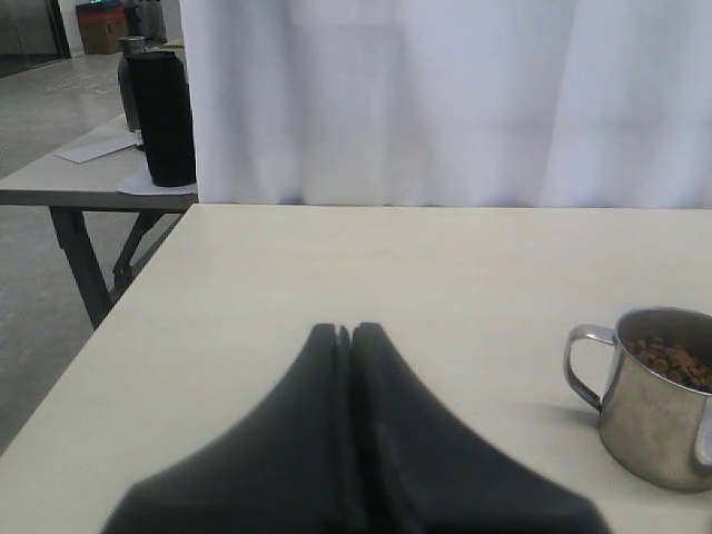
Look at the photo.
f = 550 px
Q1. From where this photo was taken, how far away is pixel 679,288?
A1. 51.5 centimetres

Q2. which is deeper pixel 501,444 or pixel 520,224
A2. Pixel 520,224

Q3. How far into the scene is pixel 656,415, counting from the camera?
A3. 31.2 centimetres

Q4. Has pixel 497,347 got more than 20 centimetres of space between it and the camera? Answer yes or no.
A4. Yes

Q5. What's the camera's distance to pixel 203,237?
A5. 61.7 centimetres

Q6. Estimate the distance that separates pixel 497,347 and pixel 520,224.
A6. 23.5 centimetres

Q7. Tell me how far it is between pixel 648,68 and pixel 679,288.
A7. 24.2 centimetres

